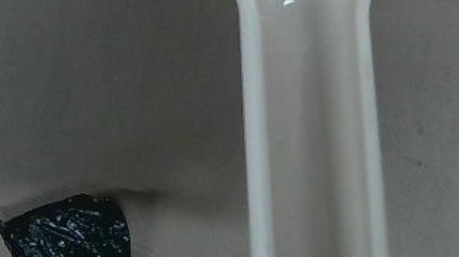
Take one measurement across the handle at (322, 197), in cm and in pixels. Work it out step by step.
True size ≈ 2.8 cm
Edge pixels: (250, 201), (381, 194)
Apparent size = sqrt((381 - 250)^2 + (201 - 194)^2) = 131 px
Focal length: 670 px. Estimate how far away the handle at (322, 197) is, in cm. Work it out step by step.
Distance = focal length * true size / apparent size = 670 * 2.8 / 131 = 14.3 cm
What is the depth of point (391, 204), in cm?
29.6
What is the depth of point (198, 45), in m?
0.288
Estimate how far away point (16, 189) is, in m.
0.287
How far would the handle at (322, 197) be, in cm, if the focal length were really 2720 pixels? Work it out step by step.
Distance = focal length * true size / apparent size = 2720 * 2.8 / 131 = 58.1 cm
